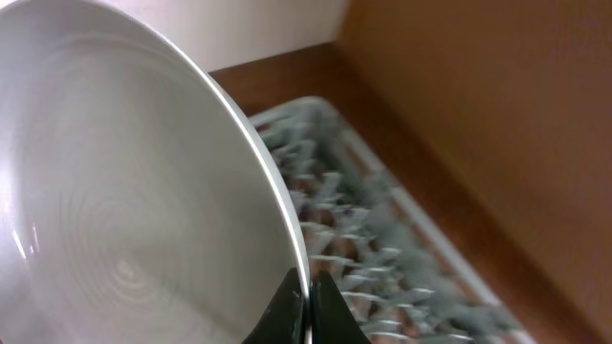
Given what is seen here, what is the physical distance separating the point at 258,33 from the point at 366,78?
0.23m

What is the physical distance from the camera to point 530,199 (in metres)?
0.47

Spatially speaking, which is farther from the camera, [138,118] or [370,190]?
[370,190]

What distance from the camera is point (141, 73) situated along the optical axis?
4.55 inches

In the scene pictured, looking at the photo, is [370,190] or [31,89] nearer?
[31,89]

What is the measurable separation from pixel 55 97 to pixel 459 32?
0.52 meters

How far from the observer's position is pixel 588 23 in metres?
0.35

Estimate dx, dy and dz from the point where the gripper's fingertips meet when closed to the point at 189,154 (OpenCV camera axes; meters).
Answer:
(-0.046, -0.042, 0.030)

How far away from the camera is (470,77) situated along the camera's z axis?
0.48m

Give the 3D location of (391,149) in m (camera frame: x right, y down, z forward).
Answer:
(0.156, -0.039, 0.550)

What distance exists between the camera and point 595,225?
0.42 meters

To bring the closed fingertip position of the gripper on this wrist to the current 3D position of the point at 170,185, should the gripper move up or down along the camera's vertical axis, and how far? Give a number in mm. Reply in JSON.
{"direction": "up", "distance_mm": 29}

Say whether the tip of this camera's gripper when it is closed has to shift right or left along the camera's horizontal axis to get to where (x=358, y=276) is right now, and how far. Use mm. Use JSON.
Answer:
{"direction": "right", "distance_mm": 71}

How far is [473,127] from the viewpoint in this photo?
50.2cm

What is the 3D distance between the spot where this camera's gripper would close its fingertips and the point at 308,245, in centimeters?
31.1

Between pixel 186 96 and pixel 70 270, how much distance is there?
10.6cm

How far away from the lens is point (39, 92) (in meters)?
0.13

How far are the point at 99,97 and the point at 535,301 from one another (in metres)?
0.58

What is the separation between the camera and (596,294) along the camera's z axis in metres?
0.44

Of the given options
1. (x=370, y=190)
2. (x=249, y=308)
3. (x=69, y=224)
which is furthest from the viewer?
(x=370, y=190)

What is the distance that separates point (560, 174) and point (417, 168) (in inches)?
7.68

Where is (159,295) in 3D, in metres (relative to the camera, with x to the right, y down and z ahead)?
(-0.066, 0.057, 0.141)

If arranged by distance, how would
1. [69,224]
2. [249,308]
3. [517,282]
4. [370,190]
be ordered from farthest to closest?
1. [517,282]
2. [370,190]
3. [69,224]
4. [249,308]

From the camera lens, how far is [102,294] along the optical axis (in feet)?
0.47

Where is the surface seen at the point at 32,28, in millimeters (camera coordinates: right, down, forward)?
(-102, -54, 116)

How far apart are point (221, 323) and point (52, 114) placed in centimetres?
11.5

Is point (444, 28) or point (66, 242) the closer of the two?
point (66, 242)
